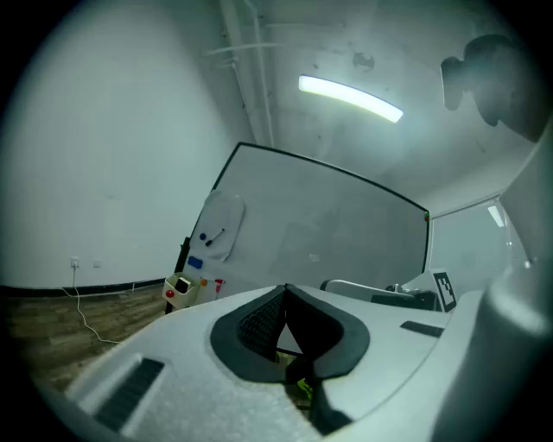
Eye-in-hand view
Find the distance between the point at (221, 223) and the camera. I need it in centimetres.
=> 55.6 cm
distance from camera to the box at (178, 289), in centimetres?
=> 40.9 cm
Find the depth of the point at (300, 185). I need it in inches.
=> 23.0 in
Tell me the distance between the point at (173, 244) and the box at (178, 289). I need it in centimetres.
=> 193.3 cm
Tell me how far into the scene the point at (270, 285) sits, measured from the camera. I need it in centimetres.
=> 49.3 cm
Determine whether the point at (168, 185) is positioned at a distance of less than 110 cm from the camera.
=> no
